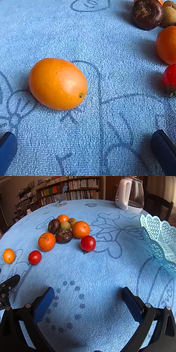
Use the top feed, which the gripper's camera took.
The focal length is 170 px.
Operator: The lone kumquat at column 57, row 83 — how wide is it in reality? Reply in plain English.
Robot: The lone kumquat at column 57, row 83 is approximately 4.1 centimeters in width.
